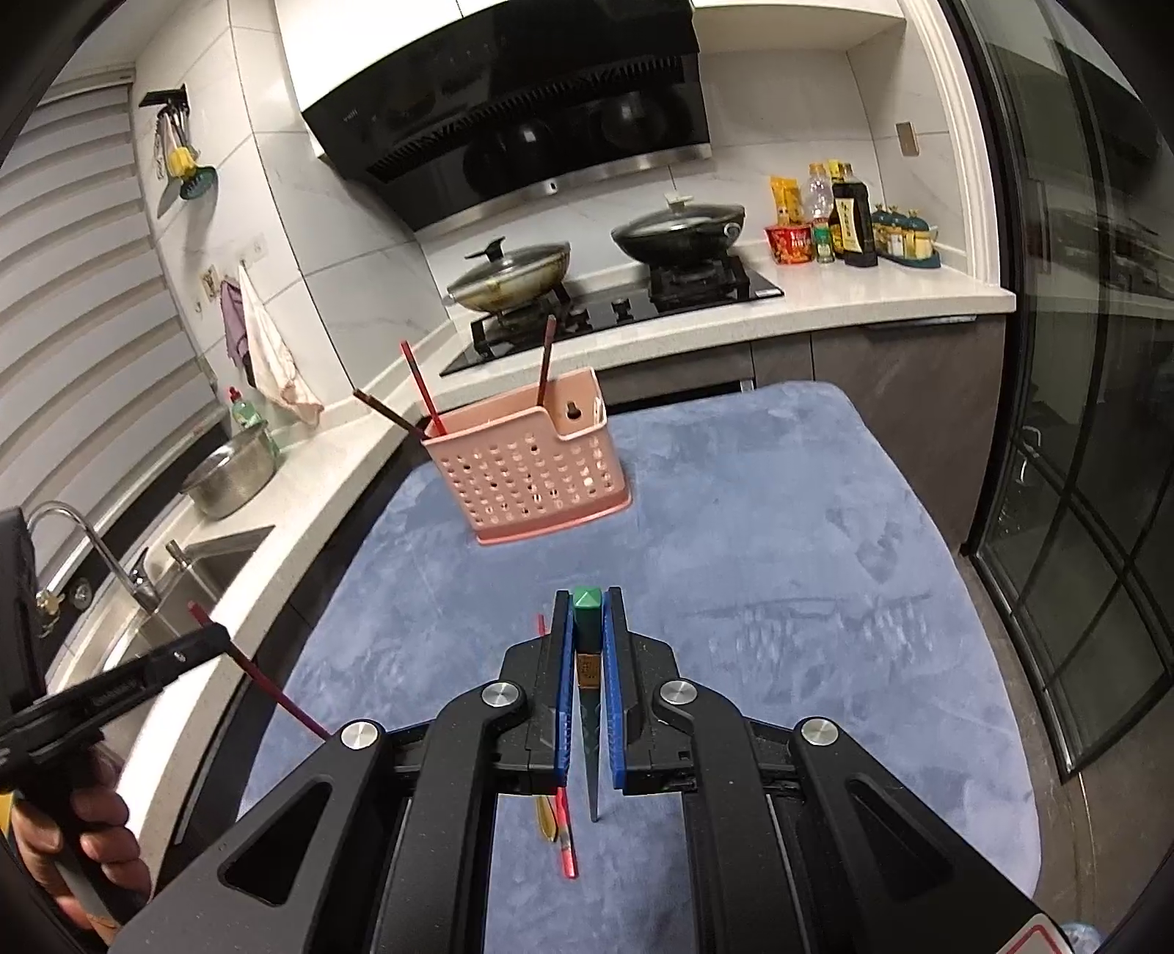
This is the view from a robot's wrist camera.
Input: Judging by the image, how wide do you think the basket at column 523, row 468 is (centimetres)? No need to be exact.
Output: 18
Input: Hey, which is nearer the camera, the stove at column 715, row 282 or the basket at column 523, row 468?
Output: basket
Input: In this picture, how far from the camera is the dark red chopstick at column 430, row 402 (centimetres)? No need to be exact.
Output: 48
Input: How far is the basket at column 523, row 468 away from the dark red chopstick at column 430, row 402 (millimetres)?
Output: 135
